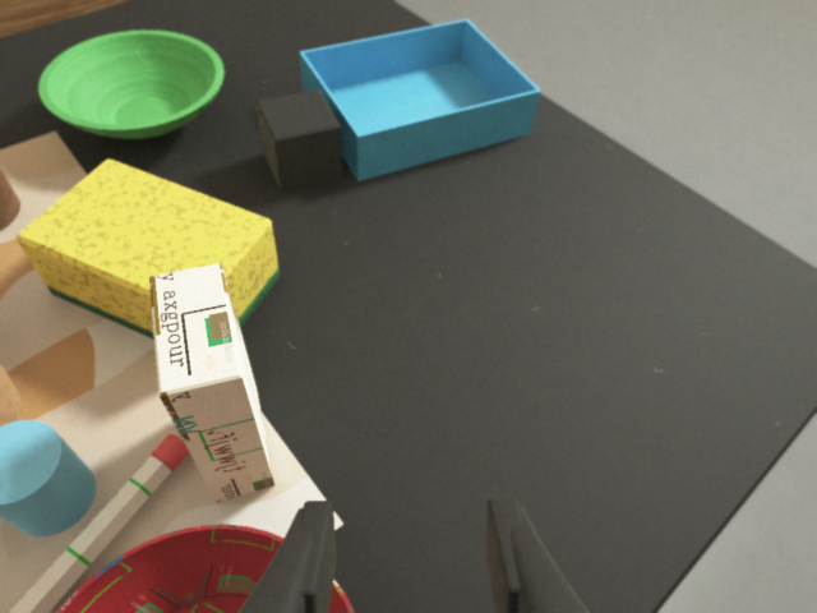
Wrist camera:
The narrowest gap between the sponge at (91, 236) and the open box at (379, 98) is 8.1 cm.
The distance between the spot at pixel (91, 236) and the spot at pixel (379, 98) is 20.9 cm.
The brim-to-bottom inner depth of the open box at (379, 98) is 2.9 cm.
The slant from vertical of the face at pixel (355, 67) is 0°.
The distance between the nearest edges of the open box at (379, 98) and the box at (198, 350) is 14.4 cm.
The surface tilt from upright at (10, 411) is 6°.
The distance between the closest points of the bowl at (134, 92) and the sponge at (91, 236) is 3.6 cm.
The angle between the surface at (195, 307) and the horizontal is 0°.
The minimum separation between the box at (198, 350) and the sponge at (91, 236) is 1.9 cm.
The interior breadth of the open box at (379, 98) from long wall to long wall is 8.5 cm.
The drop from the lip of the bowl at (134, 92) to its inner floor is 2.6 cm.
